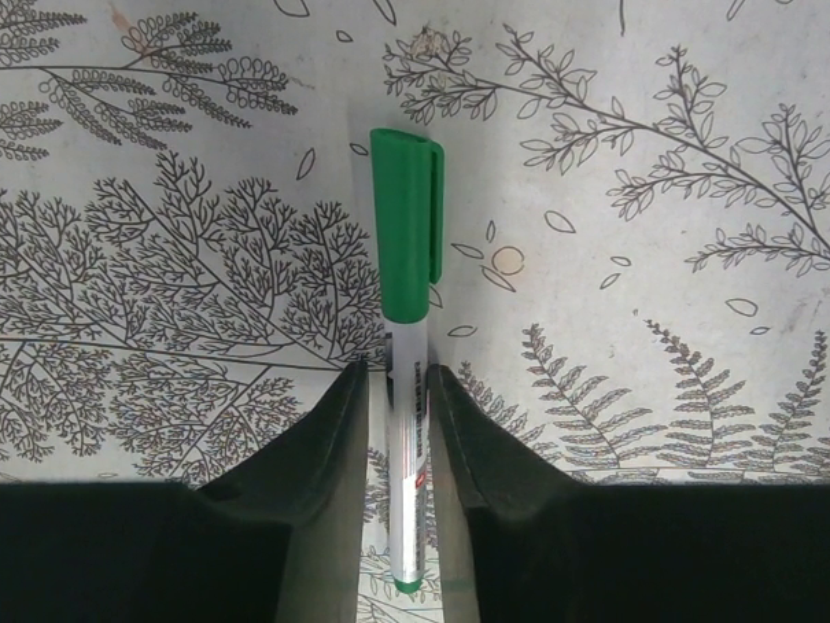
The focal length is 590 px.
From fingertips to the marker at column 405, row 155, what's the distance? Answer in cm. Just the number. Answer: 5.8
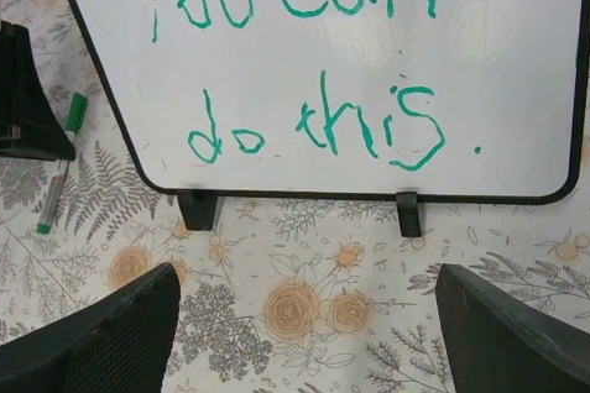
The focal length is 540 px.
From fingertips to the pen at column 77, row 114, what's the distance? Answer in cm. Just the number. Answer: 43.6
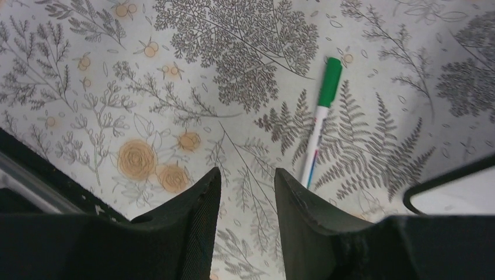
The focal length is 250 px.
From fingertips to the small green cap at column 334, row 67, what's the distance? Answer in cm. Just the number. Answer: 12.6
